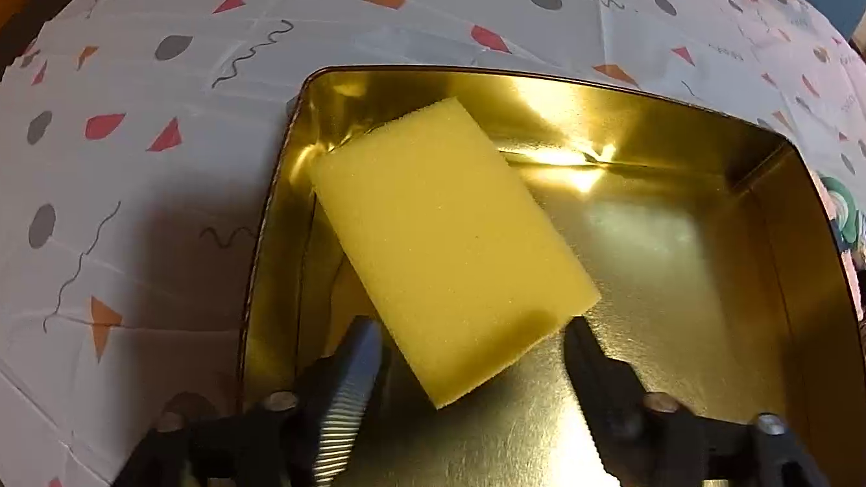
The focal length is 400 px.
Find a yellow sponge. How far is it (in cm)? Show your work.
Pixel: (449, 240)
Opposite edges: (365, 292), (529, 191)
Apparent size = sqrt((529 - 365)**2 + (292 - 191)**2) = 193 px
Physical size ~ 7.0 cm
Distance from the camera = focal length * physical size / apparent size = 400 * 7.0 / 193 = 14.5 cm
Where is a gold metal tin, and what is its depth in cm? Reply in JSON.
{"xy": [796, 256], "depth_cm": 18.2}
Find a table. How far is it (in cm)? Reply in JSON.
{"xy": [153, 102], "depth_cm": 18.1}
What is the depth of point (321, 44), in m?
0.22
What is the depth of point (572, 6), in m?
0.29
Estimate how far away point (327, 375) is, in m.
0.08
